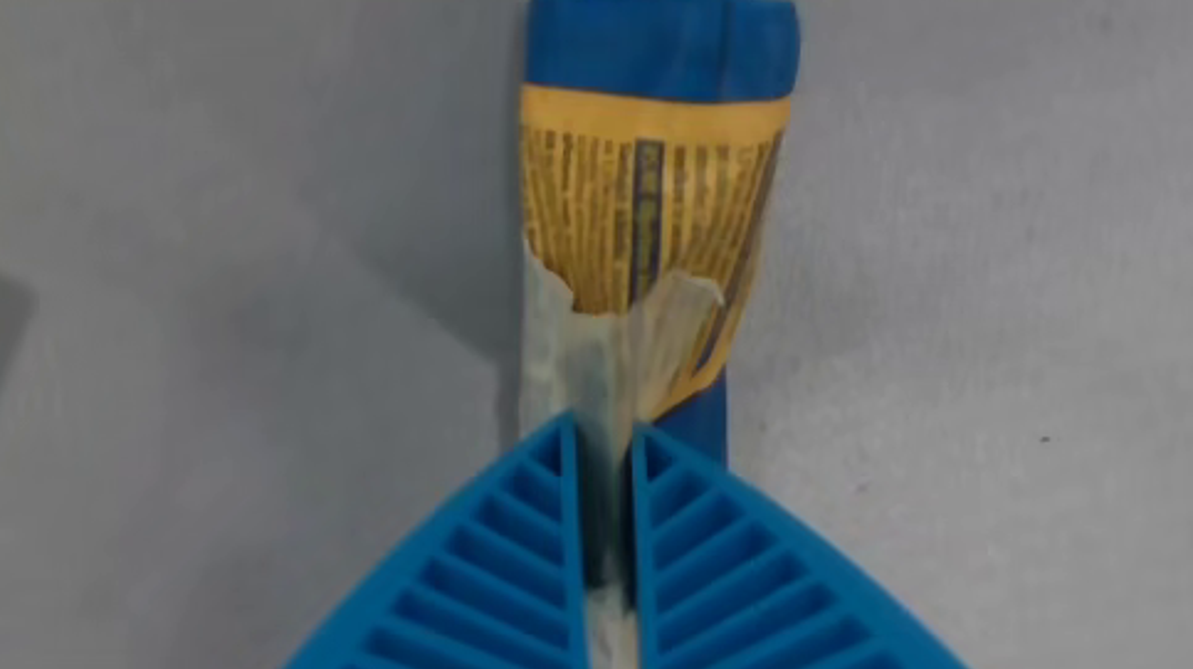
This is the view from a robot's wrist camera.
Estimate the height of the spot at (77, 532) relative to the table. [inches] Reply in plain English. Its height is 0.0 inches.
